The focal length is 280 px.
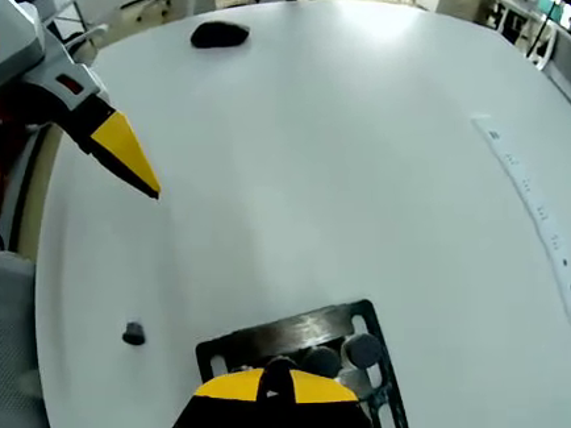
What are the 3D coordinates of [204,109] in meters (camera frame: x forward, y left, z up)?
(0.307, 0.094, 0.125)

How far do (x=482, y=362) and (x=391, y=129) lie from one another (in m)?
0.258

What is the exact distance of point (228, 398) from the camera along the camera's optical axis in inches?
2.89

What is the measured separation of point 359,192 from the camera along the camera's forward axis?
252 mm

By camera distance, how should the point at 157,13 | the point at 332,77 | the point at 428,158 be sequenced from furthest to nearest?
1. the point at 157,13
2. the point at 332,77
3. the point at 428,158

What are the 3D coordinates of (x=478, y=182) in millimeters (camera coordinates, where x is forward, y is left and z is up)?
(266, -222, 42)

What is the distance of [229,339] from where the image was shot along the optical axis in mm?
151

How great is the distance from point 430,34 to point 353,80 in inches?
13.30

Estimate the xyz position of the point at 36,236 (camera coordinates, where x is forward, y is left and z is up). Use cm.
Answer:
(102.4, 129.3, -7.8)

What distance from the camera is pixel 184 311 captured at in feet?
0.651

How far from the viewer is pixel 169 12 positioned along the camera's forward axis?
2.249 m

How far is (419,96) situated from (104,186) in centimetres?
40.8

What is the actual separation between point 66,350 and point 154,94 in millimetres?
330

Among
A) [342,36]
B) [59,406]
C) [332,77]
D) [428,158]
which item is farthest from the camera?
[342,36]

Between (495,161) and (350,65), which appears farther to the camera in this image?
(350,65)

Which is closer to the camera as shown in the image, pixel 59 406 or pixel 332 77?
pixel 59 406

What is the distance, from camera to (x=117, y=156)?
0.113 m

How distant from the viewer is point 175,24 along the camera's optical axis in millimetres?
459

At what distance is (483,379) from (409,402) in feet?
0.259

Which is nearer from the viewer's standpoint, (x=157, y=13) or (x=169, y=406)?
(x=169, y=406)

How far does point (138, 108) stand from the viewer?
316mm

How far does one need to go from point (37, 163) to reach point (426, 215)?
2006 mm

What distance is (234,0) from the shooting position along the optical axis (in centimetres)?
228.4
